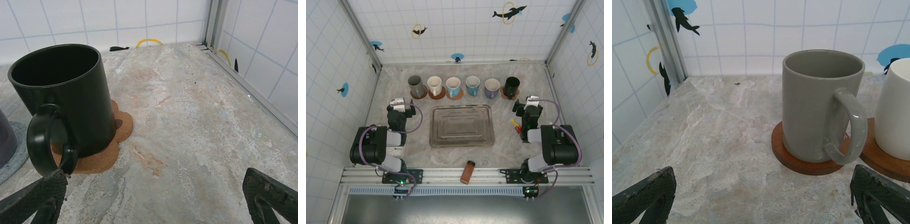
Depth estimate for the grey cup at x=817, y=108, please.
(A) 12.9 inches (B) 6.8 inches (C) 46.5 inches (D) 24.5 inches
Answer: B
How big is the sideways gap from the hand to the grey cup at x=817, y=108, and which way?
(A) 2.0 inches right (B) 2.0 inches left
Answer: A
